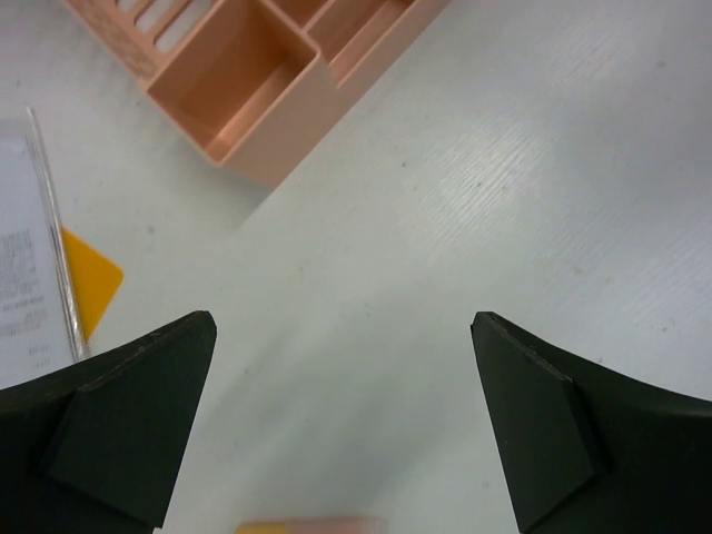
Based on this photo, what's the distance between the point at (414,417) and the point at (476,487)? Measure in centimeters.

6.4 cm or so.

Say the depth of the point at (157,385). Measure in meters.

Estimated at 0.109 m.

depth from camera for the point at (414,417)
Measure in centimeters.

It's about 30.5 cm away.

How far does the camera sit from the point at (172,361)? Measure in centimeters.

The depth is 11.8 cm.

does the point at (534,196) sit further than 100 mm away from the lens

yes

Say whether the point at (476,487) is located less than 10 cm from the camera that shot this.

no

